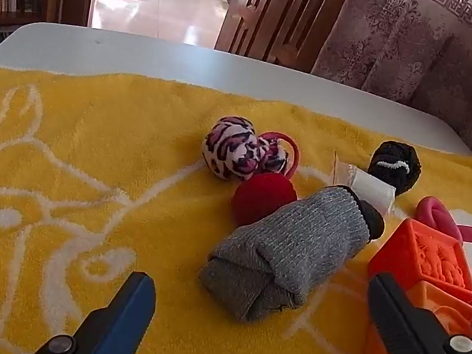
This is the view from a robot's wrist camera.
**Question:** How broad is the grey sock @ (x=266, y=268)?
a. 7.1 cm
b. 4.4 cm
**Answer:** b. 4.4 cm

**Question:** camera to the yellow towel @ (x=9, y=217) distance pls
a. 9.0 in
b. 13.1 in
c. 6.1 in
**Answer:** c. 6.1 in

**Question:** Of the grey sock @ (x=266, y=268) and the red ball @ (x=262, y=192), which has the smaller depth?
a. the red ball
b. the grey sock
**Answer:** b. the grey sock

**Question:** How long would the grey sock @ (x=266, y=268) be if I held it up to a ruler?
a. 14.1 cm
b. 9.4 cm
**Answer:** b. 9.4 cm

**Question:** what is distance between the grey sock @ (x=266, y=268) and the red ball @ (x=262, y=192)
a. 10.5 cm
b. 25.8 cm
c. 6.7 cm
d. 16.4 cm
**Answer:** c. 6.7 cm

